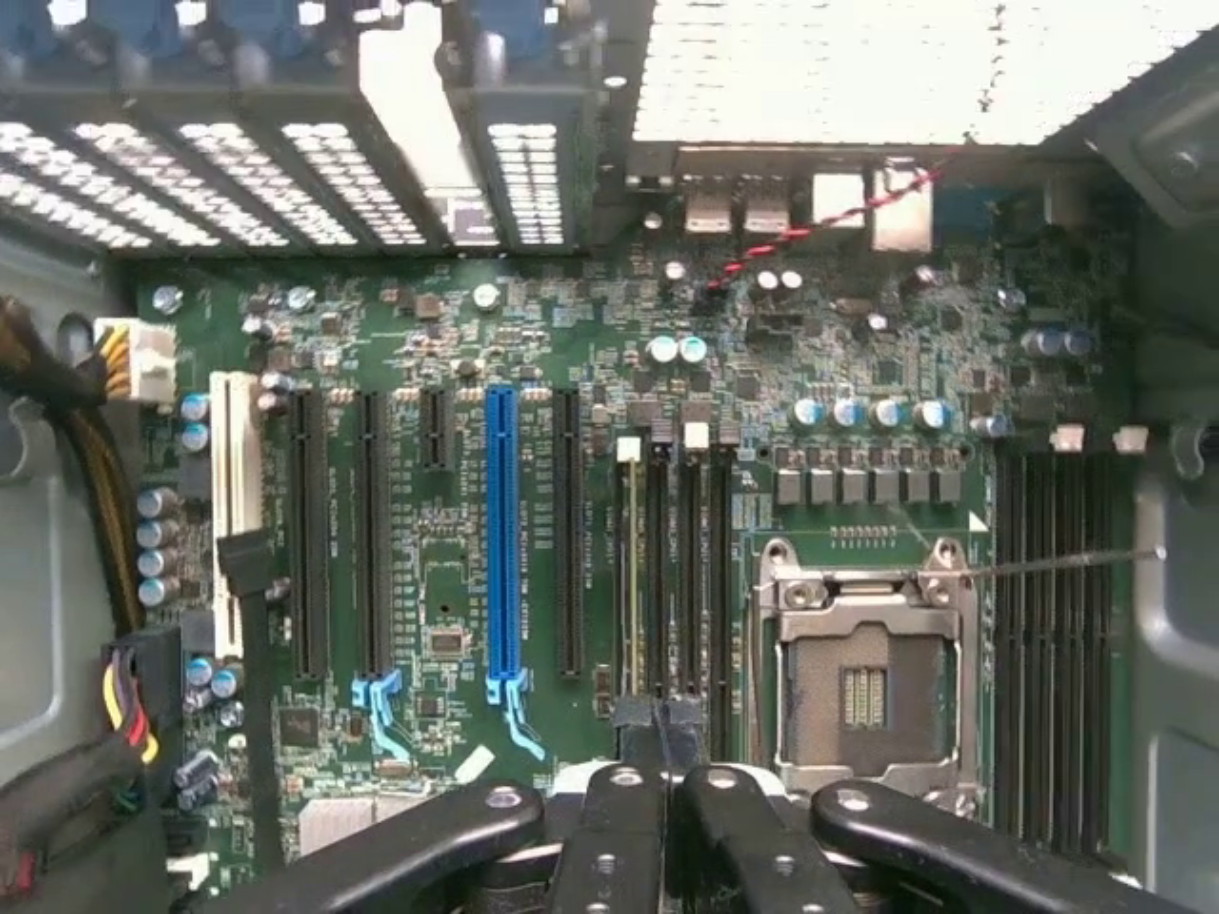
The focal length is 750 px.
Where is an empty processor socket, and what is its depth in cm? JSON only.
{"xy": [867, 676], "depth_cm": 24.3}
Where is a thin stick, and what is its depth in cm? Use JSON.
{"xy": [631, 572], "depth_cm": 24.0}
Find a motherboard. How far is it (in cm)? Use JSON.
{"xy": [439, 381], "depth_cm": 23.9}
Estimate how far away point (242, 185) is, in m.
0.175
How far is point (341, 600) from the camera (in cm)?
23.9
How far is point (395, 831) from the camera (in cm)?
9.1
